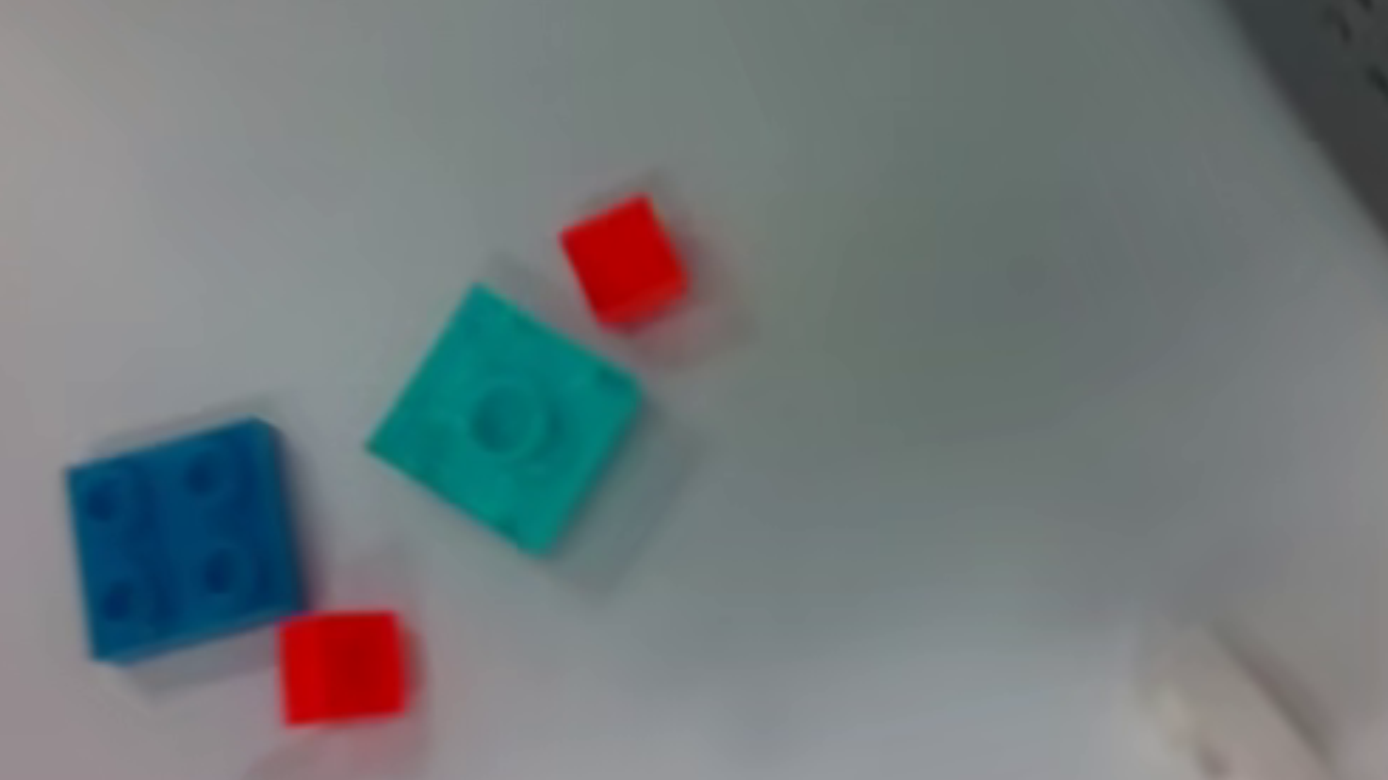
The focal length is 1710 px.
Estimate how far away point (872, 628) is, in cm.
26.4
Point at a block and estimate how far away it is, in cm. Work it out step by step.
Position in the image: (513, 419)
Edges: (424, 365), (598, 476)
Apparent size = sqrt((598 - 424)**2 + (476 - 365)**2) = 206 px
Actual size ~ 3.4 cm
Distance from the camera = focal length * actual size / apparent size = 1710 * 3.4 / 206 = 28.2 cm
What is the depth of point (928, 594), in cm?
26.4
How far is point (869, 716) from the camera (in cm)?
26.0
